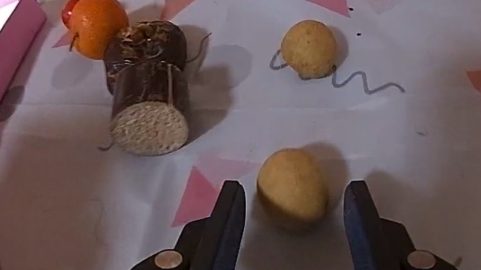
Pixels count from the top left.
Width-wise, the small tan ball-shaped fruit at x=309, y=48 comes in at 2.6 cm.
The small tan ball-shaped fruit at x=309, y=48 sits 16.3 cm from the camera.
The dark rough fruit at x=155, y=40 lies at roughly 17.5 cm from the camera.
